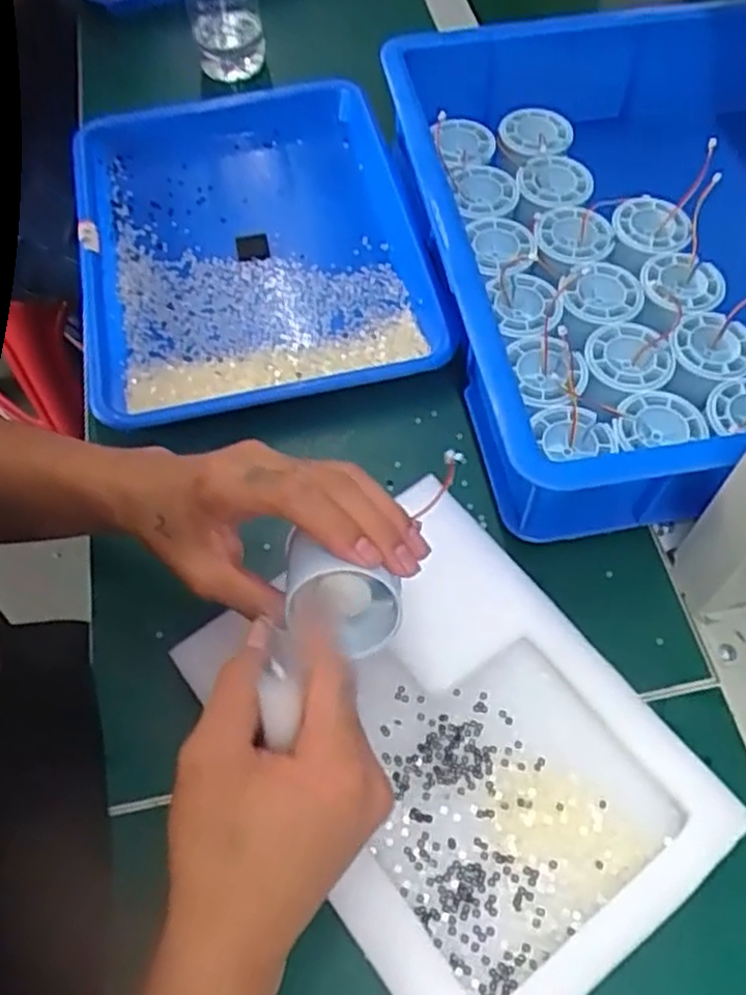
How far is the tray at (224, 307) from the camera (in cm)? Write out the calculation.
Endpoints: (81, 324), (428, 256)
Actual size ~ 28.5 cm
Size in pixels = sqrt((428 - 81)**2 + (324 - 256)**2) = 354 px
Focal length ~ 780 px
Depth = focal length * actual size / size in pixels = 780 * 28.5 / 354 = 62.8 cm
